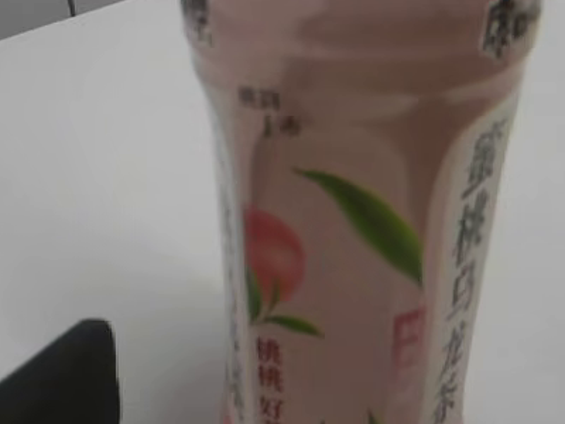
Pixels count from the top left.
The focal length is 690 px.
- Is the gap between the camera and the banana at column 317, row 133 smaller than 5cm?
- I can't tell, because I don't see any banana.
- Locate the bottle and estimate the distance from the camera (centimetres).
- column 345, row 129, 11cm
